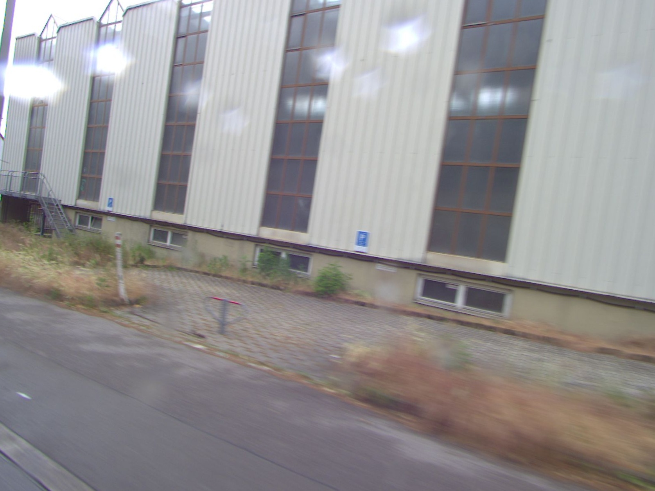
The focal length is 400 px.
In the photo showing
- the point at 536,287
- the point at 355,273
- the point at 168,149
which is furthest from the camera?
the point at 168,149

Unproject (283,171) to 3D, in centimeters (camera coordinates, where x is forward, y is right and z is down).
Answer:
(1369, -150, -242)

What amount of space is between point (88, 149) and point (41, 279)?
15.0m

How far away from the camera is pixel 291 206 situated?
13381 millimetres

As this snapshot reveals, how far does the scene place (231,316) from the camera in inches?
290

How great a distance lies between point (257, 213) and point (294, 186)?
5.38ft

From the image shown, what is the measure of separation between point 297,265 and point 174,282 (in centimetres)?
395

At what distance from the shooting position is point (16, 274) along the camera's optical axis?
7301 mm

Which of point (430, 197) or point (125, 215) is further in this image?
point (125, 215)

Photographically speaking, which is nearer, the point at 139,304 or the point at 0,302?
the point at 0,302

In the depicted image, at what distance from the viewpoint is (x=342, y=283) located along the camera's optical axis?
11.8 metres

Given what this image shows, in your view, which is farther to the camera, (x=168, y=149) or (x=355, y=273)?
(x=168, y=149)

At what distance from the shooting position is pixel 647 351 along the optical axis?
28.1ft

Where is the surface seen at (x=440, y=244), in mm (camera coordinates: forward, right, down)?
(10988, 3029, -18)

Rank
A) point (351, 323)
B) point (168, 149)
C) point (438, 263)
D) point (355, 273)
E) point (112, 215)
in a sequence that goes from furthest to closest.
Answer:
point (112, 215) → point (168, 149) → point (355, 273) → point (438, 263) → point (351, 323)

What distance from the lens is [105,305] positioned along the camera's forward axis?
21.6 feet

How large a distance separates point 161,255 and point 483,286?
1175 cm

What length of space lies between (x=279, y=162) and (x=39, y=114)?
17.3 meters

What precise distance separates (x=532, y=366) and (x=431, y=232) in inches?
204

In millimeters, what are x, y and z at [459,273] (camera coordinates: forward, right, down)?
(10748, 3454, 703)

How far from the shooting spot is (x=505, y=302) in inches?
406

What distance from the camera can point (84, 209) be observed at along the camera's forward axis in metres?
19.4

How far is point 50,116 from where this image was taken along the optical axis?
840 inches
